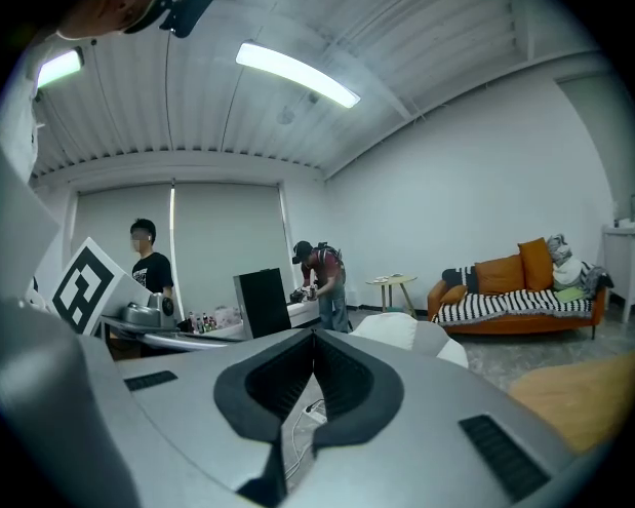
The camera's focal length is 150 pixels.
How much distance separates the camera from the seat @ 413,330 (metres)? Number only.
0.98
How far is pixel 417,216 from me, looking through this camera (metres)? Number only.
1.90
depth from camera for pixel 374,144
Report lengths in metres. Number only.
2.07
